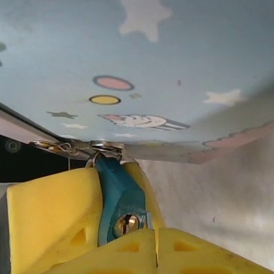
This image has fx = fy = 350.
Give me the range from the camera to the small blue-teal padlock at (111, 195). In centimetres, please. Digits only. 10.7
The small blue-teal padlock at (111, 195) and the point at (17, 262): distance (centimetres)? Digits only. 3.5
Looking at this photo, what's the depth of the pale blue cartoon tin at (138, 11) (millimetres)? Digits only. 51
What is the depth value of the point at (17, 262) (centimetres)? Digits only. 11.0
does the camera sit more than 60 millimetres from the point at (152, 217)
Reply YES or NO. YES
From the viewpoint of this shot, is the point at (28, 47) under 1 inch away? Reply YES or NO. NO
